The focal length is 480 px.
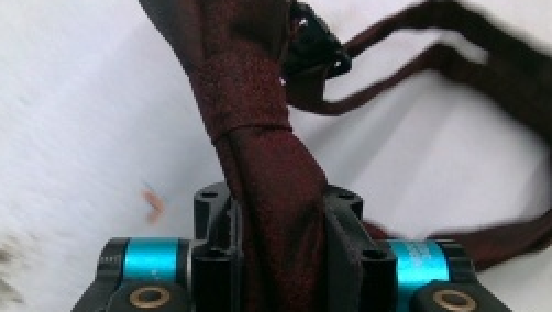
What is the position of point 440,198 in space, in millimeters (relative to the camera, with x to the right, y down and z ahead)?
(51, 14, 155)

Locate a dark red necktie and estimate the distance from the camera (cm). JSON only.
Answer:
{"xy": [254, 143], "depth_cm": 9.4}

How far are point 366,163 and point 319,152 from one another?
15 millimetres

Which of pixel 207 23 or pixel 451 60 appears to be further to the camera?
pixel 451 60

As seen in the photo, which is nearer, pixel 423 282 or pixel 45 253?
pixel 423 282

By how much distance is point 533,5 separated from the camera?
0.630 feet

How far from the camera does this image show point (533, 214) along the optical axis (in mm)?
155

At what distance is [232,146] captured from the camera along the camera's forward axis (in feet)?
0.31

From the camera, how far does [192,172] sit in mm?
154

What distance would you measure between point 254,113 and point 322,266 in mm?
32

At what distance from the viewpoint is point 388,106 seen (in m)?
0.17

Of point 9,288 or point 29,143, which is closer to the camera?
point 9,288

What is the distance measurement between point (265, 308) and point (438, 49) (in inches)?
5.00

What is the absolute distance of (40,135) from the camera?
0.16m

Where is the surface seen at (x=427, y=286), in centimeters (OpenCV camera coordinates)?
(2.3, 2.1, 7.5)

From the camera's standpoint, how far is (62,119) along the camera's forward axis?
0.522ft

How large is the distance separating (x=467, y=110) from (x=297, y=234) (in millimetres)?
103

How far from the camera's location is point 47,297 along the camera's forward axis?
13.3cm
